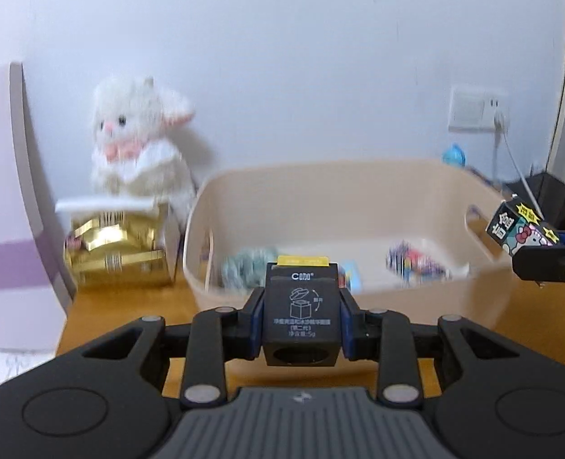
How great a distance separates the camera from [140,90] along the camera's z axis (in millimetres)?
401

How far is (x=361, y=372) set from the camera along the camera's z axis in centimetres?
28.1

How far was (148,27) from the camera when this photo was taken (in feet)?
1.396

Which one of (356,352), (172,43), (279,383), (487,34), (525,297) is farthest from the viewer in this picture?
(487,34)

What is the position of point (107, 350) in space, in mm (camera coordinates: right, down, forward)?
(-49, 34, 80)

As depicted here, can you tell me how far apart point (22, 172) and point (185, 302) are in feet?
1.209

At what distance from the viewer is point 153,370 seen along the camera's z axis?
3.10 inches

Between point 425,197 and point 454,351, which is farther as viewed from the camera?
point 425,197

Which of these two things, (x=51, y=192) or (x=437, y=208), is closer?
(x=437, y=208)

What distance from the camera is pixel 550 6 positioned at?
47.4 cm

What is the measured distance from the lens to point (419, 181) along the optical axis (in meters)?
0.393

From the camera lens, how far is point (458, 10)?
1.570ft

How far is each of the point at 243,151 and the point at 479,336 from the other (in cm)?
52.9

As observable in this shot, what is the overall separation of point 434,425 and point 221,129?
1.797ft

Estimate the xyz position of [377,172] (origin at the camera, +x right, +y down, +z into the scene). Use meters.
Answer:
(0.112, -0.067, 0.386)

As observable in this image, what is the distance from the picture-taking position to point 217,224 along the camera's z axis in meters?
0.367

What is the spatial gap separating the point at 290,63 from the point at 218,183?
272 mm

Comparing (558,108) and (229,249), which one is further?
(558,108)

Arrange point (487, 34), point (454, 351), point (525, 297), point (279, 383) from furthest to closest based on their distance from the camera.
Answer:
point (487, 34)
point (525, 297)
point (279, 383)
point (454, 351)

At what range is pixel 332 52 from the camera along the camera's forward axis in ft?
1.644

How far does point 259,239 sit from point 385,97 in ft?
1.181

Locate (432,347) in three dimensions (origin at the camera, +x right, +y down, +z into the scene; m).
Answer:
(0.045, 0.036, 0.091)

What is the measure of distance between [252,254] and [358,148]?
1.077 feet
